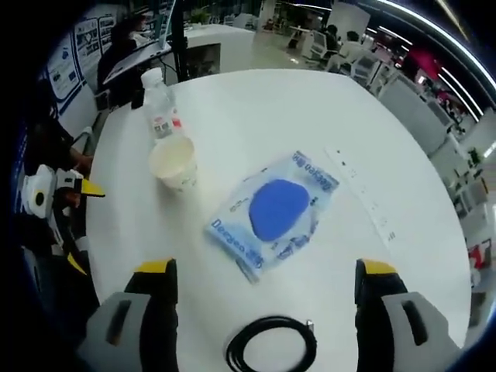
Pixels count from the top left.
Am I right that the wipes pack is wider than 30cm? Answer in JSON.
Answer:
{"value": false}
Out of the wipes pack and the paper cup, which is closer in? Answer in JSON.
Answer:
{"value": "paper cup"}
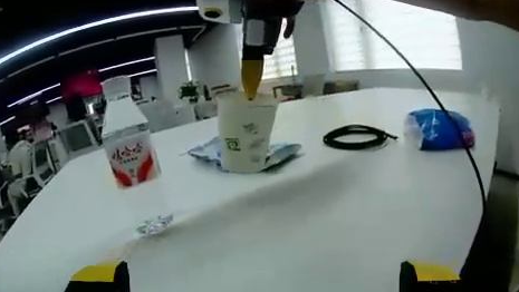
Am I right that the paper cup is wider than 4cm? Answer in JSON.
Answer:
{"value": true}
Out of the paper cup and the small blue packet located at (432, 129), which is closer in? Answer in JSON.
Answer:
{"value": "paper cup"}
